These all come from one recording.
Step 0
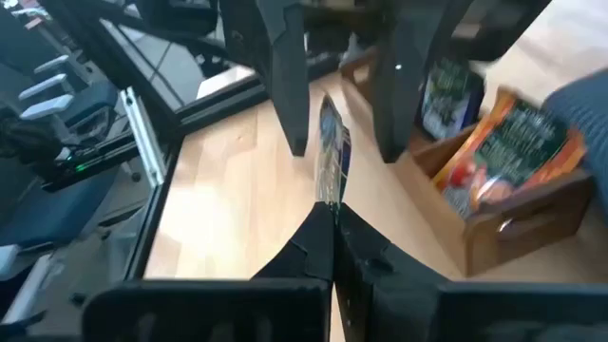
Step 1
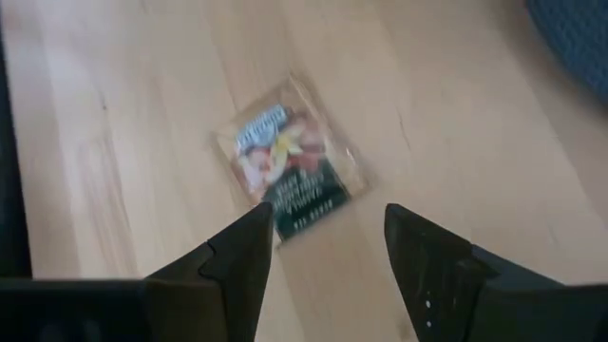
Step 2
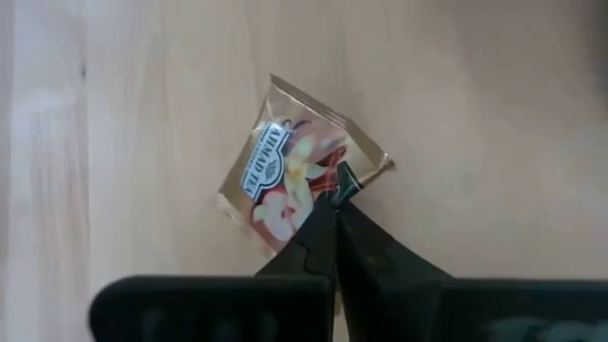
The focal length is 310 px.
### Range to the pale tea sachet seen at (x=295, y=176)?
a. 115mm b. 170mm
a

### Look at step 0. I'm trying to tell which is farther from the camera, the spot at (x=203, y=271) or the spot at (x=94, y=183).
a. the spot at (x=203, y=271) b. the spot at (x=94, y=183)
b

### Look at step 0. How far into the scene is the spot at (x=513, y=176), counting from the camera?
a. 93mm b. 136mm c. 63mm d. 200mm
d

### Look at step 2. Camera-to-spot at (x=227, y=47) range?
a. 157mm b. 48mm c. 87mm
a

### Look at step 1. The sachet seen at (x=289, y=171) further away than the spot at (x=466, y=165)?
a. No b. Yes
b

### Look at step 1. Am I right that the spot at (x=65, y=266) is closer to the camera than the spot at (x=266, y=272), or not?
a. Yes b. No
b

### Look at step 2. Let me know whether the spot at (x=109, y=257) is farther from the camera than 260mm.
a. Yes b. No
b

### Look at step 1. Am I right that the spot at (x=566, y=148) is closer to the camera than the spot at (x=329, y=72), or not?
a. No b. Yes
b

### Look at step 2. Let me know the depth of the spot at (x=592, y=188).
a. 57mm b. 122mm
b

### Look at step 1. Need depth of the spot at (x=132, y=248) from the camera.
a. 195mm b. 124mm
a

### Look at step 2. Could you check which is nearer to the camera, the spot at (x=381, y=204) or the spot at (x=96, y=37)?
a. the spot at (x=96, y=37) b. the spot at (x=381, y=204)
b

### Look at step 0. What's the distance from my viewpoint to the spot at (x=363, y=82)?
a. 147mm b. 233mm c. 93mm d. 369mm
d

